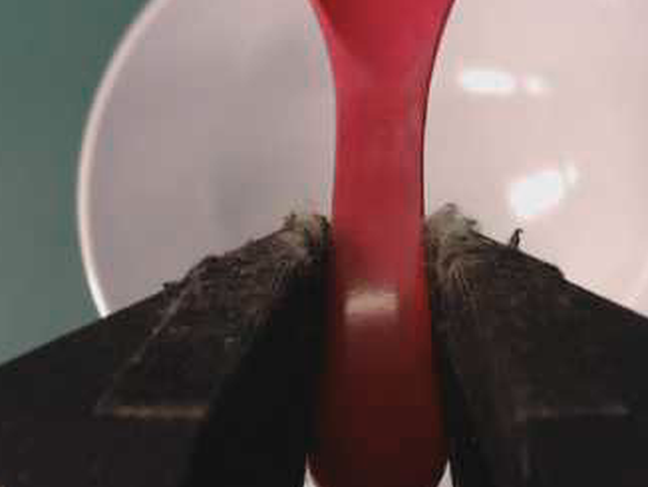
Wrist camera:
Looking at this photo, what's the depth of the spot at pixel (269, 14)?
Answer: 335 millimeters
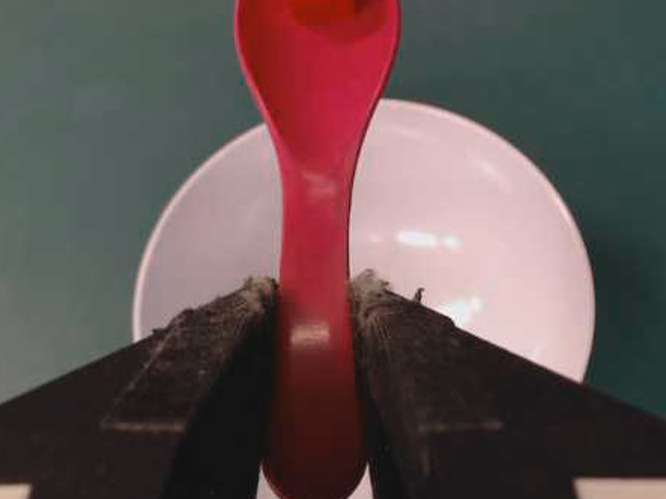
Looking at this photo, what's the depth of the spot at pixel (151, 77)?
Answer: 456 millimeters
